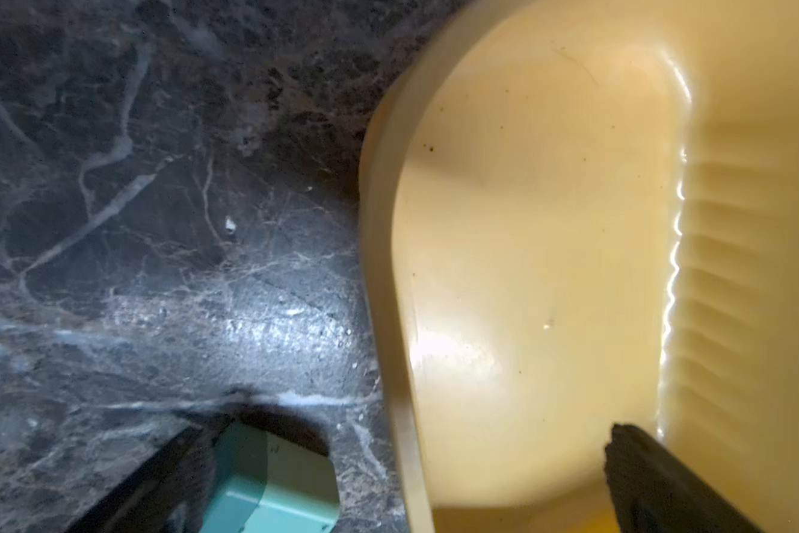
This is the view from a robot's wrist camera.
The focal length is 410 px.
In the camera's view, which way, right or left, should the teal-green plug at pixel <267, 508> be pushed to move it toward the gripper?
right
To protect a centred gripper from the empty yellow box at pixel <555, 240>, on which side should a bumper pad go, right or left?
right
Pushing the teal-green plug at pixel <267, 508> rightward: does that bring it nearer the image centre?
yes
